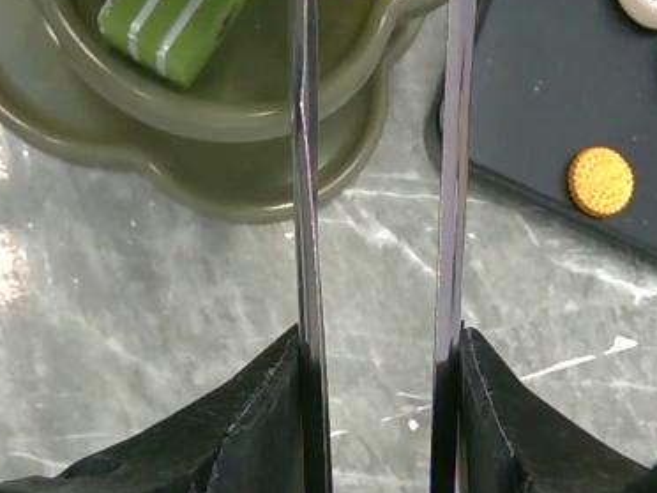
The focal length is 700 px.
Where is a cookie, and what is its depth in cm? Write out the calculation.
Location: (601, 179)
Endpoints: (600, 147), (600, 216)
Apparent span = 216 − 147 = 69 px
Physical span ≈ 4.8 cm
Depth = focal length × physical span ÷ apparent span = 700 × 4.8 ÷ 69 = 48.7 cm
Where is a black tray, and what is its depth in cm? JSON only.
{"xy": [569, 75], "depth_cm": 49.1}
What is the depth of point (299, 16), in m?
0.164
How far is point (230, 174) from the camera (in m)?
0.410
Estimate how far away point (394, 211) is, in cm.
44.8
